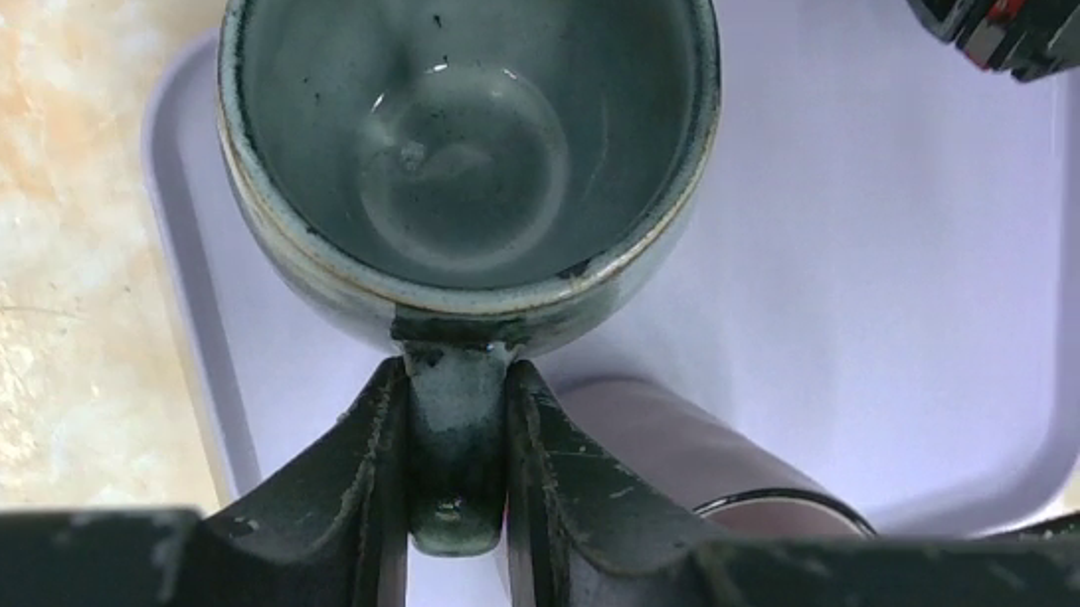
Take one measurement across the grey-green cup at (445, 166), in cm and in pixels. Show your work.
True size ≈ 7.3 cm
Edge pixels: (222, 36), (642, 282)
Size in the image = √((642 - 222)² + (282 - 36)²) = 487 px
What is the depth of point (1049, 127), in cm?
26.8
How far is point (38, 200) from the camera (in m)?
0.206
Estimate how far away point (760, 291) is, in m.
0.258
